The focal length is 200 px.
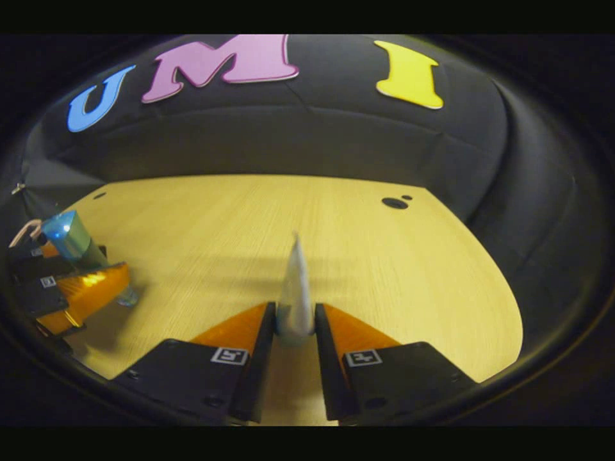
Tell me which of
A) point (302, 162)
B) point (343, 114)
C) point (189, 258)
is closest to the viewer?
point (189, 258)

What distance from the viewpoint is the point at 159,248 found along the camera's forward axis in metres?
0.209

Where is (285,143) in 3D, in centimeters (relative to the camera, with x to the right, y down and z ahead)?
(-4.7, -23.1, 40.5)

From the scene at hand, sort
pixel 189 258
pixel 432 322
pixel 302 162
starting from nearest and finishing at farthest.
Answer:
pixel 432 322
pixel 189 258
pixel 302 162

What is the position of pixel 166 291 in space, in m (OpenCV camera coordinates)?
(-0.148, 0.071, 0.153)

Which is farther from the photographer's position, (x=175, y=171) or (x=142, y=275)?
(x=175, y=171)

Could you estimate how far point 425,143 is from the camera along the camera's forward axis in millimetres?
353

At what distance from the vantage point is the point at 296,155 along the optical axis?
1.422ft

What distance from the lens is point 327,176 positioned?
0.489 m

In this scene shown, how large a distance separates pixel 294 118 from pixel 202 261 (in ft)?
1.204

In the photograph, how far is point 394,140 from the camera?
371 millimetres

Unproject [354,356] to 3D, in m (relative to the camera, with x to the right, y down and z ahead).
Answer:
(0.022, 0.062, 0.065)

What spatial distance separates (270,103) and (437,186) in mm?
504

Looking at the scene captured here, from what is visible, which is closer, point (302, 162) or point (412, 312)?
point (412, 312)

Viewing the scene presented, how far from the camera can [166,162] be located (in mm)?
422

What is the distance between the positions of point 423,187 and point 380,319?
0.490 meters

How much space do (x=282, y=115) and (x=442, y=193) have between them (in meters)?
0.508

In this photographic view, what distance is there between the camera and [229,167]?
1.526 ft

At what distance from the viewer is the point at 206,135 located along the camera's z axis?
36.9cm

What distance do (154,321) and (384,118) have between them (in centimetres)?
54.7

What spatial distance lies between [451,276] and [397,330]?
13.5 cm

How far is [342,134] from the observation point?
1.244 ft

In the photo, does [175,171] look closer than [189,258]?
No
